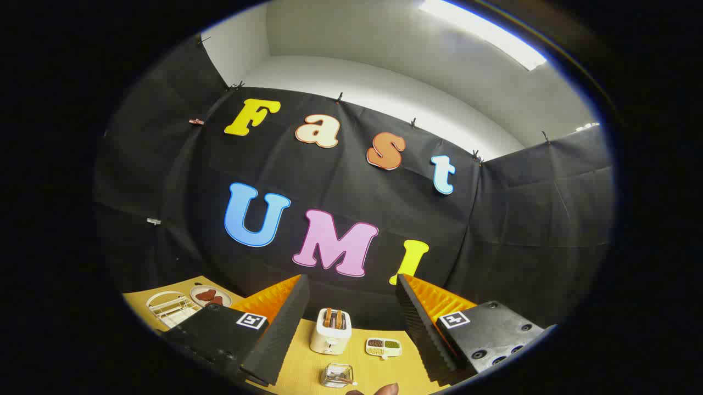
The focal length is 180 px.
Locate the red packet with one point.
Can't see any red packet.
Please report the distance between the lens and the toaster. Round it.
0.44 meters.
